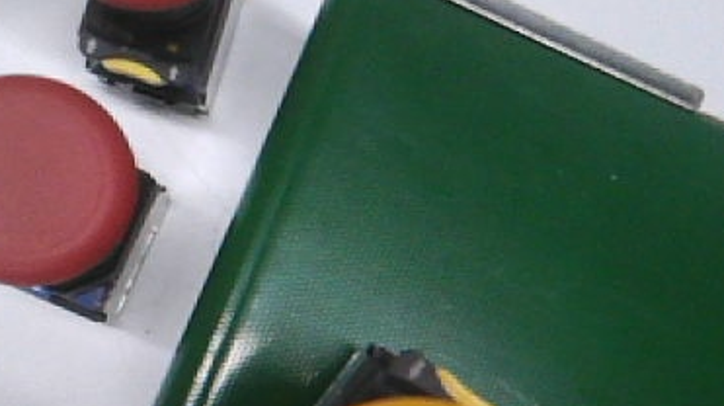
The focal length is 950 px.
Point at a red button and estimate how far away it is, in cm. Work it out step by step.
Position in the image: (26, 182)
Edges: (26, 77), (26, 284)
Apparent span = 284 - 77 = 207 px
Physical span ≈ 3.7 cm
Depth = focal length × physical span / apparent span = 950 × 3.7 / 207 = 17.0 cm
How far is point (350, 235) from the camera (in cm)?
18.4
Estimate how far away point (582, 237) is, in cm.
19.2
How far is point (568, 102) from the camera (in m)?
0.193
